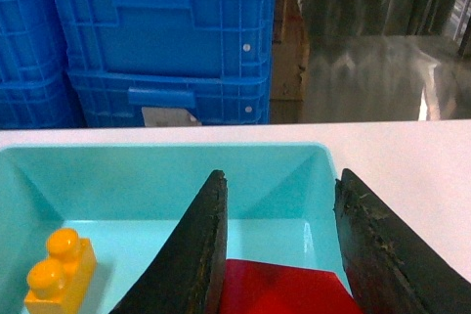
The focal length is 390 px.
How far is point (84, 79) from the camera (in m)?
0.614
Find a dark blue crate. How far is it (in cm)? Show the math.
Location: (113, 99)
Opposite edges: (80, 99), (268, 99)
Size in the image = 268 - 80 = 188 px
Actual size ≈ 30.5 cm
Depth = focal length × actual size / size in the image = 390 × 30.5 / 188 = 63.3 cm
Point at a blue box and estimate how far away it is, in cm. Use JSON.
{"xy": [28, 191], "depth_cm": 39.1}
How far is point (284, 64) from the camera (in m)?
1.043
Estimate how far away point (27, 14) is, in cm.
53.4
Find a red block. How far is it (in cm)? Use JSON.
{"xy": [265, 294], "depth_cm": 7.8}
